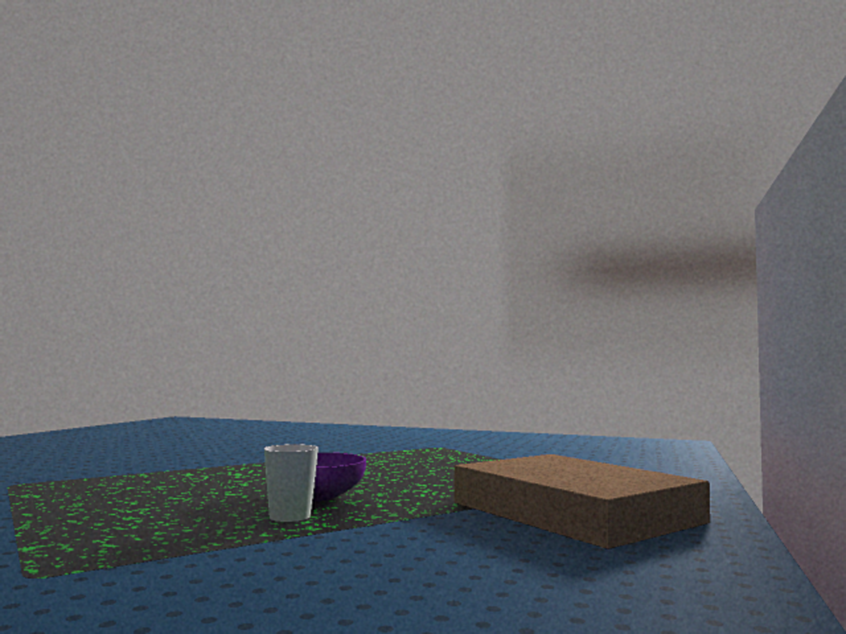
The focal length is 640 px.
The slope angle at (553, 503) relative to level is 90 deg.
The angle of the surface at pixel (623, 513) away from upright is 0 deg.
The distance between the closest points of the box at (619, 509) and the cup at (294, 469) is 5.6 inches.
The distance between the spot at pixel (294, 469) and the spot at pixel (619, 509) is 10.8 inches.
